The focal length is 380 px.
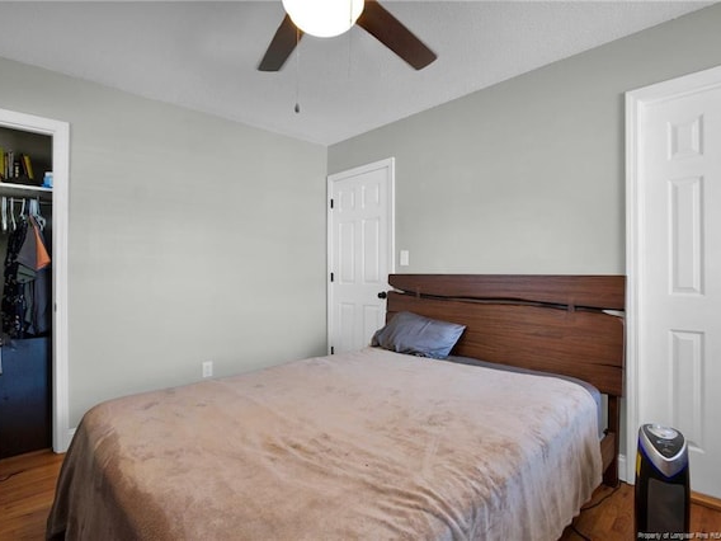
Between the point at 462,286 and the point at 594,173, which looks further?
the point at 462,286

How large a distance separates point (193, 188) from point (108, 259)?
82cm

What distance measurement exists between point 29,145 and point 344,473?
3534 mm

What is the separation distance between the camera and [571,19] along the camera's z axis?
196 cm

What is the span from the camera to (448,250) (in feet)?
9.60

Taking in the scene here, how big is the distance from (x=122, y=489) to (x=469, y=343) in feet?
6.93

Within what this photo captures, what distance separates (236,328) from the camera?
11.1 ft

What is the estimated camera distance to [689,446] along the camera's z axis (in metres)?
1.96

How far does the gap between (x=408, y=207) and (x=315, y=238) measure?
112 centimetres

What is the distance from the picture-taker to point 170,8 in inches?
75.6

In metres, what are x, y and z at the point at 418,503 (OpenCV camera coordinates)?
(0.14, 0.56, 0.93)

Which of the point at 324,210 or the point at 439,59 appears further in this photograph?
the point at 324,210

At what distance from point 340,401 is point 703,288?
1.88 metres

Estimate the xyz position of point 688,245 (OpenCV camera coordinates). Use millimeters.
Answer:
(1684, -127, 1939)

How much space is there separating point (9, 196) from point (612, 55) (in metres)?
4.03

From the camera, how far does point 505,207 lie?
8.53ft

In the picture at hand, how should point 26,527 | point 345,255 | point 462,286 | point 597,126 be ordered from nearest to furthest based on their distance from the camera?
point 26,527, point 597,126, point 462,286, point 345,255

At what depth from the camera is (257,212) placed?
3.49 meters

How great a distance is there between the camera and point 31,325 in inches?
104

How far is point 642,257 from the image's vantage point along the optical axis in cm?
206

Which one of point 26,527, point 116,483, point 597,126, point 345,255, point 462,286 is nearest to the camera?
point 116,483

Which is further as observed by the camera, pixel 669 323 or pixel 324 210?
pixel 324 210

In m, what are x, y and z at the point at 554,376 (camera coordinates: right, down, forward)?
(1.06, 0.58, 2.09)
